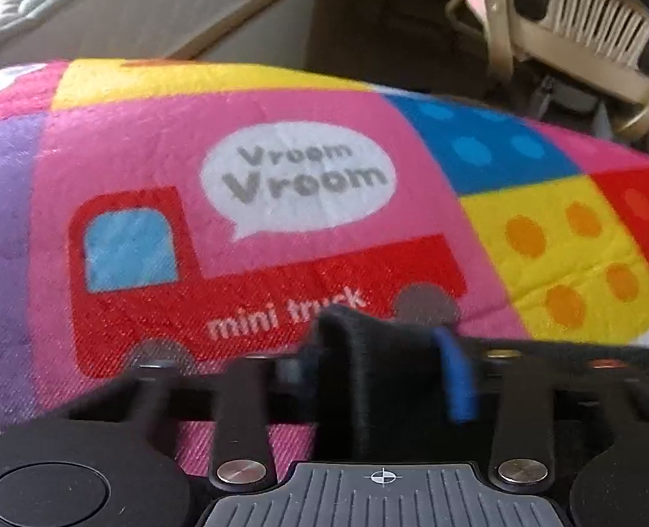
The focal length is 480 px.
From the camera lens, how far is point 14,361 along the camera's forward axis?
14.0 centimetres

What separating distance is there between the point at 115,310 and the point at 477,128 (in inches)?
8.33

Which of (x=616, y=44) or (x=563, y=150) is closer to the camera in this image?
(x=563, y=150)

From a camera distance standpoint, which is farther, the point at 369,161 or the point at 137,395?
the point at 369,161

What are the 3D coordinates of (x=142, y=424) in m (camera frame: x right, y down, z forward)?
(-0.032, 0.028, 0.076)

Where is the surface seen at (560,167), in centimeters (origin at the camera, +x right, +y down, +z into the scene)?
(13.4, -5.3, 24.5)

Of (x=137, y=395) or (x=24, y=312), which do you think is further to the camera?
(x=24, y=312)

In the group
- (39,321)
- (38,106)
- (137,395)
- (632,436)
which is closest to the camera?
(632,436)

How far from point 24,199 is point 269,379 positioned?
14.7cm

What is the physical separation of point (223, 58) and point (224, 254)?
2.342ft

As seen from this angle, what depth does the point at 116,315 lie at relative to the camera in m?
0.158

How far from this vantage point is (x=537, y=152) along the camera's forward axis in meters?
0.251

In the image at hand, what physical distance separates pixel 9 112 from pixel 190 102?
10.5 centimetres

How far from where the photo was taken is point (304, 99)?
246 mm

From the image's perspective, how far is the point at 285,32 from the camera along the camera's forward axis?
39.31 inches

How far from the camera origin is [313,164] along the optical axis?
21.4 cm

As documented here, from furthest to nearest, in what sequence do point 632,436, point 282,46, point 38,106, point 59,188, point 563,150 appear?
point 282,46
point 563,150
point 38,106
point 59,188
point 632,436

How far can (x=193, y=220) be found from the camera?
18.5cm

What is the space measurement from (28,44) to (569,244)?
0.477 meters

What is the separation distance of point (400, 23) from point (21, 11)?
1297mm

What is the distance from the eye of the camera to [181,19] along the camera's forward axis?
612 millimetres

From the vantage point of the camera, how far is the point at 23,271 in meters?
0.157

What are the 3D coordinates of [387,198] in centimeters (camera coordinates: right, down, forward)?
(2.8, -2.8, 20.8)
